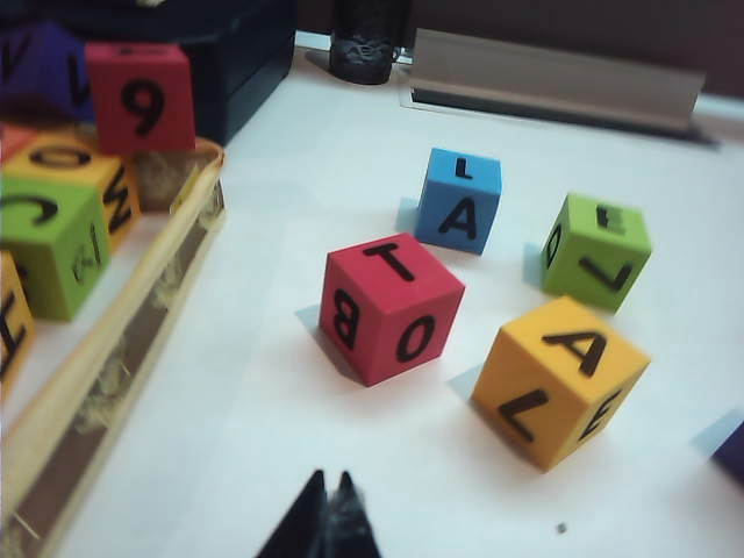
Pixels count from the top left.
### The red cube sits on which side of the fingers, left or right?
right

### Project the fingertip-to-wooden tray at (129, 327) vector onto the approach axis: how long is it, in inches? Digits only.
4.7

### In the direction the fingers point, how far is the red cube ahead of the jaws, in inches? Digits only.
5.5

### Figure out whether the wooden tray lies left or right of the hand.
left

